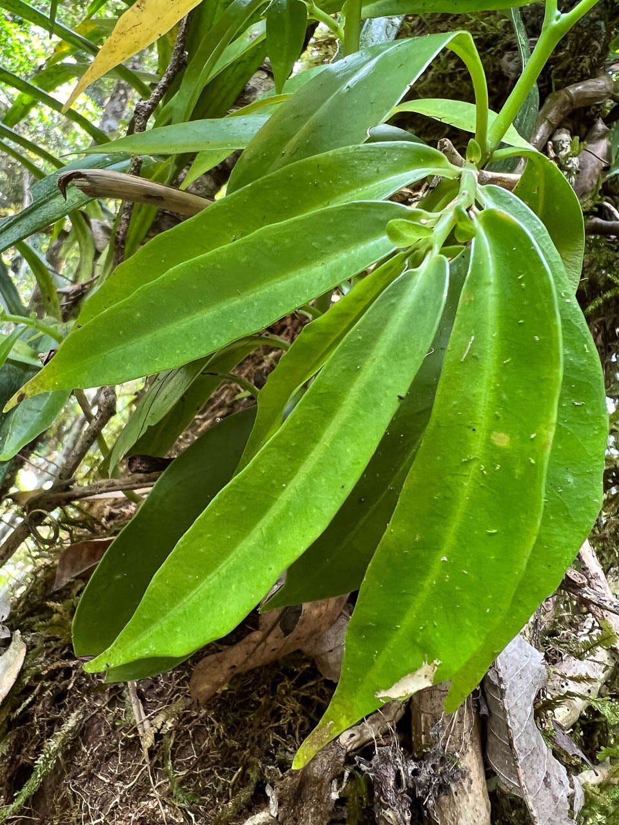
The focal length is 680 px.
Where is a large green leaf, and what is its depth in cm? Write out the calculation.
Location: (464, 486)
Opposite edges: (303, 762), (530, 238)
Span in the image = sqrt((530 - 303)^2 + (762 - 238)^2) = 571 px
Actual span: about 12.6 cm
Depth = focal length * actual span / span in the image = 680 * 12.6 / 571 = 15.0 cm
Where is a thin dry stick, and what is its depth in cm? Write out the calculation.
Location: (141, 126)
Opposite edges: (114, 265), (183, 17)
Span in the image = sqrt((183 - 114)^2 + (265 - 17)^2) = 257 px
Actual span: about 10.6 cm
Depth = focal length * actual span / span in the image = 680 * 10.6 / 257 = 28.0 cm
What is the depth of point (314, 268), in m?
0.17
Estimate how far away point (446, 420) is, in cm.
15.4
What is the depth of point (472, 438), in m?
0.15
